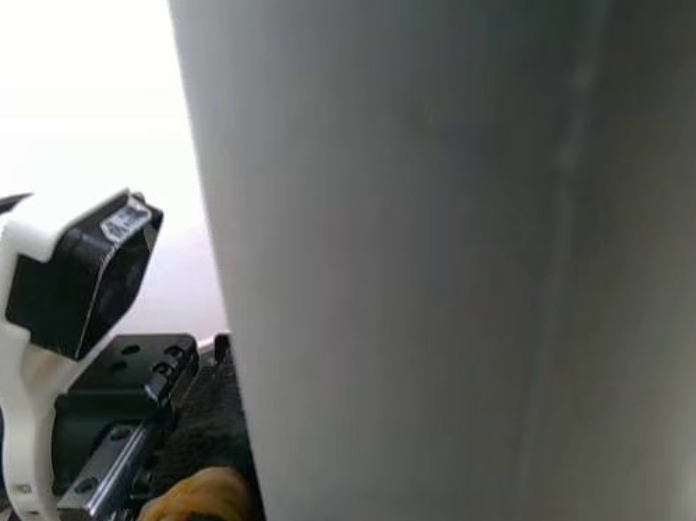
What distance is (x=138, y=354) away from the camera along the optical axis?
0.181 meters

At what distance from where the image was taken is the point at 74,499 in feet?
0.446

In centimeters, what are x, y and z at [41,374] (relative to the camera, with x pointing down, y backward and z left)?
(3.1, -15.6, 8.4)

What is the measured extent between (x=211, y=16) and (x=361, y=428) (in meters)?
0.049

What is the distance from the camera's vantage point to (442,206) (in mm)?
57

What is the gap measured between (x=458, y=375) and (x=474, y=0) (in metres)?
0.039

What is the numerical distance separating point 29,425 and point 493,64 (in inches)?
6.20

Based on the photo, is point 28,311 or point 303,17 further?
point 28,311

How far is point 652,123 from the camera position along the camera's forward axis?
5.0 centimetres

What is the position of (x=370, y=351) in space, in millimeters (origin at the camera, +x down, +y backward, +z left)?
(11, -69, -3)

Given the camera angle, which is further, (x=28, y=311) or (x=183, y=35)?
(x=28, y=311)

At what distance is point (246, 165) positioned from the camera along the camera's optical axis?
6.5 centimetres

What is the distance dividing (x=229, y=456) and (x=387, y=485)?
26 mm

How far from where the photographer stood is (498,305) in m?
0.060

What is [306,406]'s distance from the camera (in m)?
0.065

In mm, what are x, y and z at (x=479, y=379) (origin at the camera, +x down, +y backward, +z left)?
(14, -65, -15)

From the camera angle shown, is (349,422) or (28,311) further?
(28,311)

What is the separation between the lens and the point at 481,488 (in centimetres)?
5.7

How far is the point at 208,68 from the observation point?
0.212 feet
